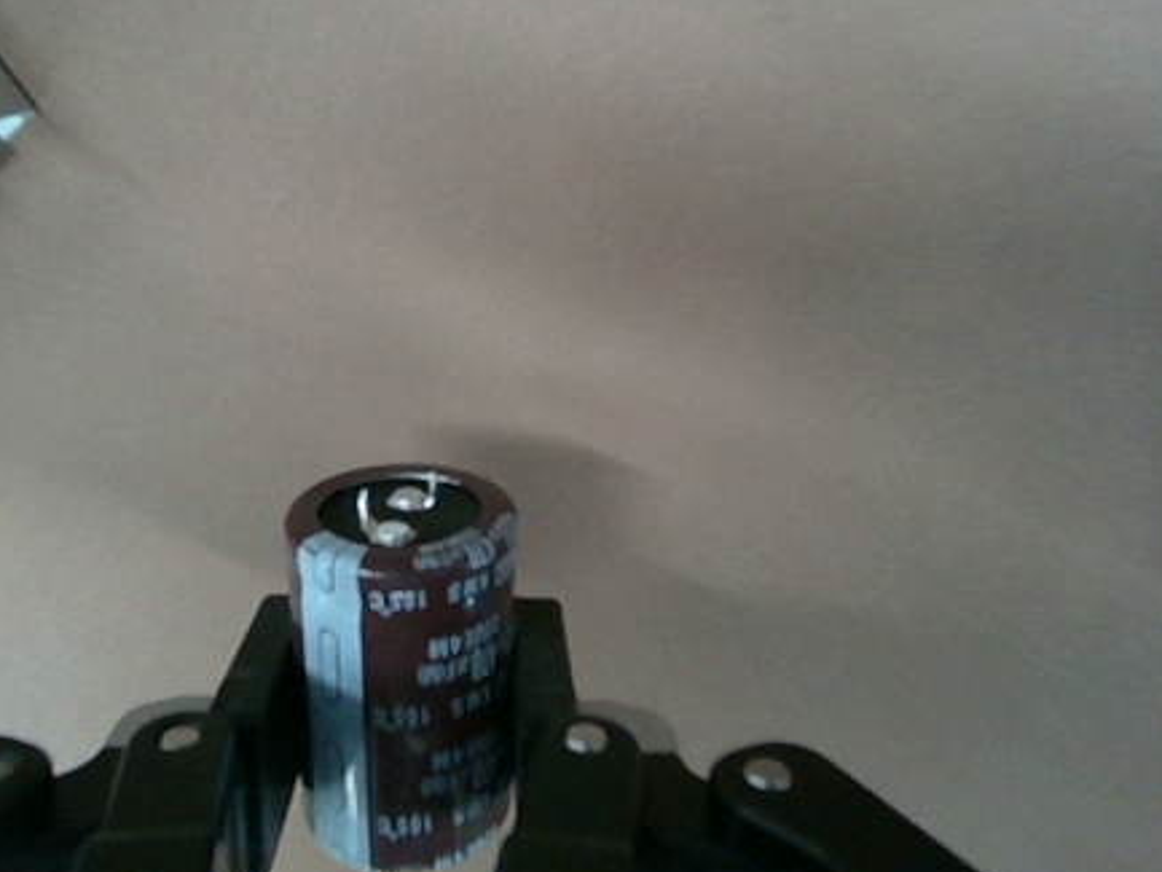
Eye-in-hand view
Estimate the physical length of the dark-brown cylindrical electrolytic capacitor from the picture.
Approx. 52 mm
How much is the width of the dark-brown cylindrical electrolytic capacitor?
Approx. 27 mm
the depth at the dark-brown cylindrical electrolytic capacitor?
Approx. 127 mm
